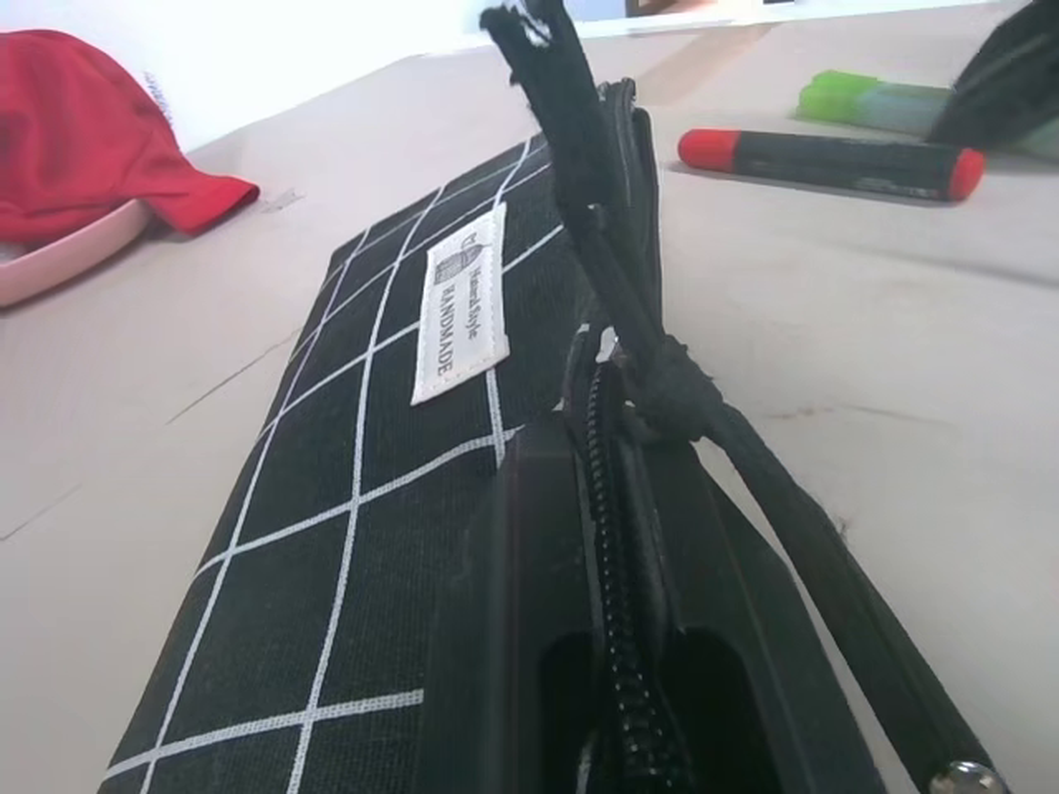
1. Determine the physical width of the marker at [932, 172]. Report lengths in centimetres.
2.0 centimetres
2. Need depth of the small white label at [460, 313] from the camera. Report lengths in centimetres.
15.9 centimetres
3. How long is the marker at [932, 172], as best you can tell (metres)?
0.125 metres
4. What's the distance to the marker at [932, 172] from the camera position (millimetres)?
235 millimetres
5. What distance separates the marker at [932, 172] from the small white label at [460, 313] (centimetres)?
19.0 centimetres
